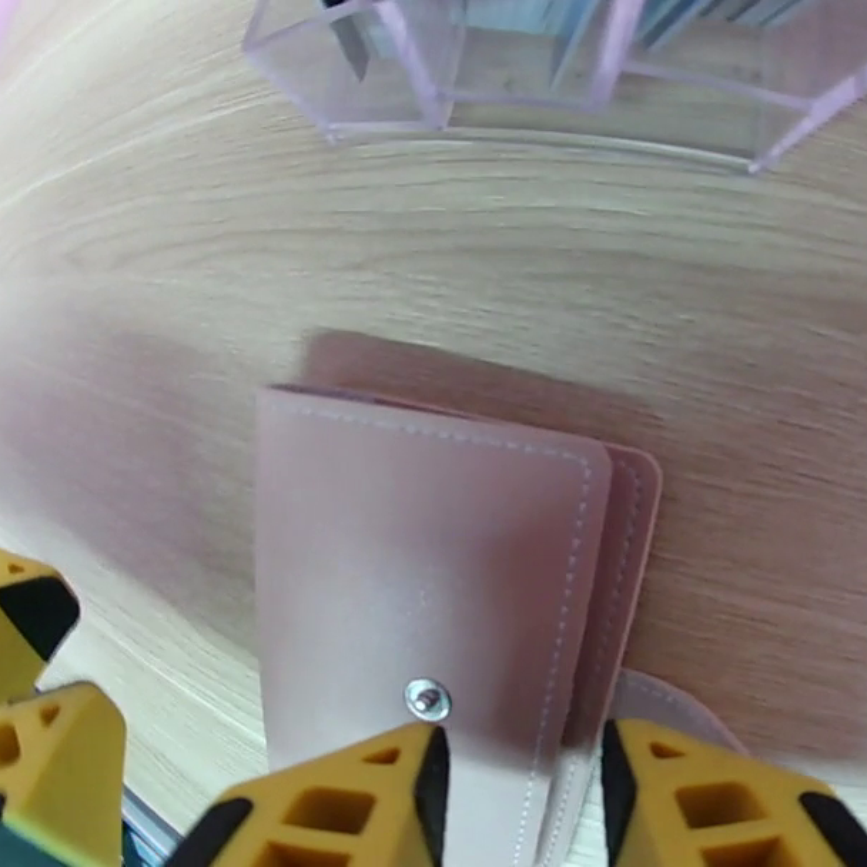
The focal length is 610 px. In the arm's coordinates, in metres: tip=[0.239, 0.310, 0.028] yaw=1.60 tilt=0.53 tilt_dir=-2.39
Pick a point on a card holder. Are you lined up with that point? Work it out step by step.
Card holder: at (427, 571)
Where the gripper would land: (553, 713)
Error right in the image: about -0.022 m
Error up in the image: about 0.027 m
Image right, in the arm's axes = (cos(yaw), sin(yaw)) = (cos(1.60), sin(1.60)) = (-0.029, 1.000)
Image up, in the arm's axes = (-sin(yaw), cos(yaw)) = (-1.000, -0.029)
Move = error right * image right + error up * image up = -0.022 * (-0.029, 1.000) + 0.027 * (-1.000, -0.029) = (-0.026, -0.023) m
New position = tip + move = (0.239, 0.310) + (-0.026, -0.023) = (0.213, 0.287) m
Distance to move = sqrt((-0.026)^2 + (-0.023)^2) = 0.035 m
Lined up (within 0.02 m)? 0.035 >= 0.02, so no
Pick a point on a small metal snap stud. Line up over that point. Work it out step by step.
Small metal snap stud: at (427, 699)
Where the gripper would land: (553, 713)
Error right in the image: about -0.025 m
Error up in the image: about 0.000 m
Image right, in the arm's axes = (cos(yaw), sin(yaw)) = (cos(1.60), sin(1.60)) = (-0.029, 1.000)
Image up, in the arm's axes = (-sin(yaw), cos(yaw)) = (-1.000, -0.029)
Move = error right * image right + error up * image up = -0.025 * (-0.029, 1.000) + 0.000 * (-1.000, -0.029) = (0.001, -0.025) m
New position = tip + move = (0.239, 0.310) + (0.001, -0.025) = (0.240, 0.285) m
Distance to move = sqrt(0.001^2 + (-0.025)^2) = 0.025 m
Lined up before the move (within 0.02 m)? 0.025 >= 0.02, so no
